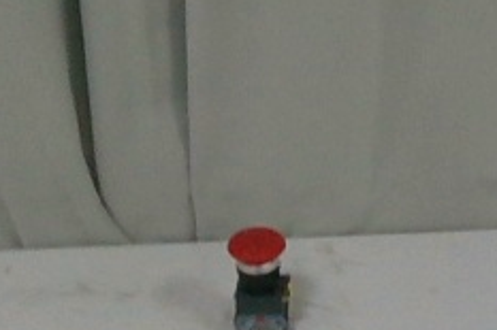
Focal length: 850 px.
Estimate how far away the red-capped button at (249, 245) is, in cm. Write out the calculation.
True size ≈ 3.6 cm
Edge pixels: (229, 245), (284, 245)
Size in the image = 284 - 229 = 55 px
Depth = focal length × true size / size in the image = 850 × 3.6 / 55 = 55.6 cm
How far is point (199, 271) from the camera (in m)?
0.663
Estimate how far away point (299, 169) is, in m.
0.645
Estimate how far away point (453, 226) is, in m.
0.690
